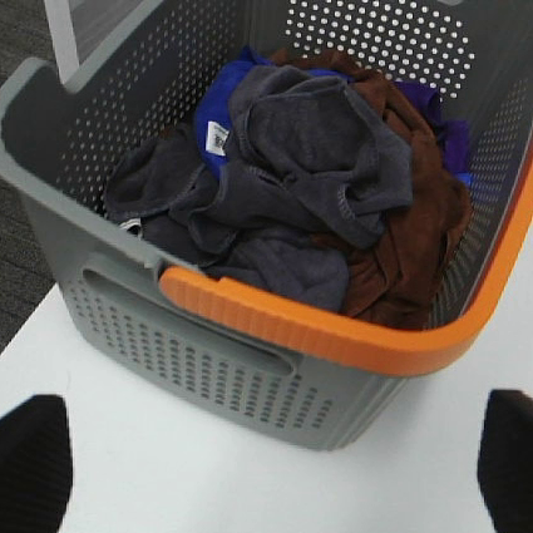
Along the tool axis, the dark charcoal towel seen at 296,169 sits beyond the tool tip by 0.336 metres.
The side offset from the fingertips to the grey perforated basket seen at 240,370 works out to 0.016 metres to the left.
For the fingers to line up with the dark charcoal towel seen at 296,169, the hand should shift 0.020 metres to the right.
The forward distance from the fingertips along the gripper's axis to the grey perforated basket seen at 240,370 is 0.201 metres.
